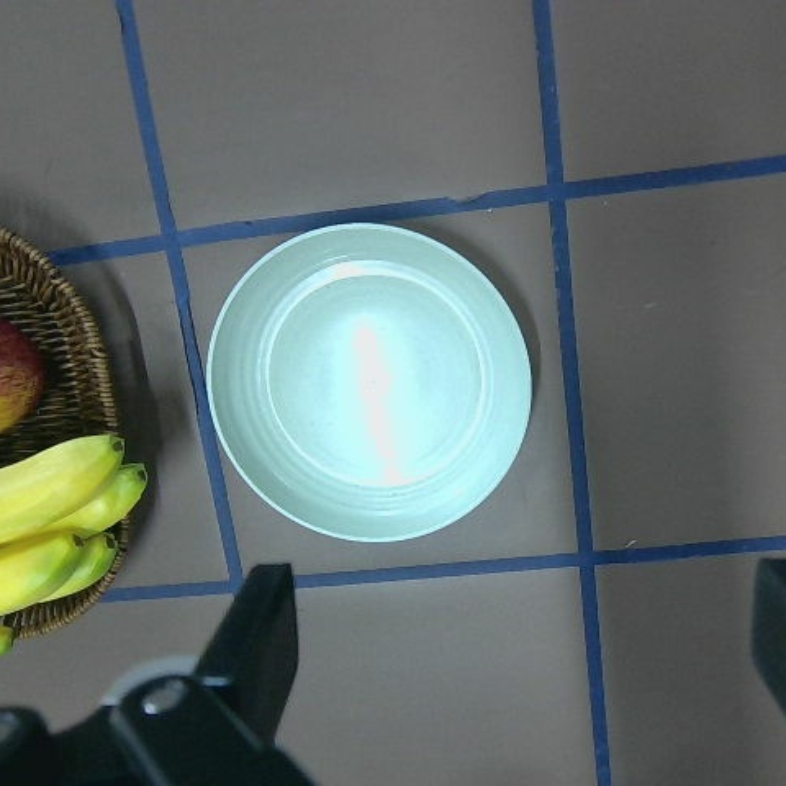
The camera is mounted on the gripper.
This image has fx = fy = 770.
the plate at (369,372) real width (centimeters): 20
